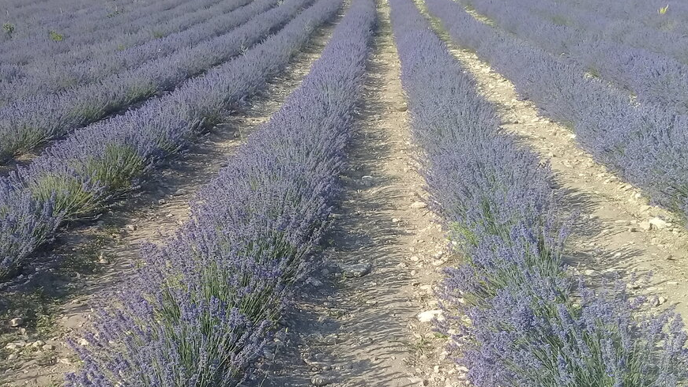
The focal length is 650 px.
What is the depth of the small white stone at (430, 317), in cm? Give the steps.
Endpoints: (417, 318), (443, 313)
True size ≈ 14.7 cm
Size in the image = √((443 - 417)² + (318 - 313)²) = 26 px
Depth = focal length × true size / size in the image = 650 × 14.7 / 26 = 367.5 cm
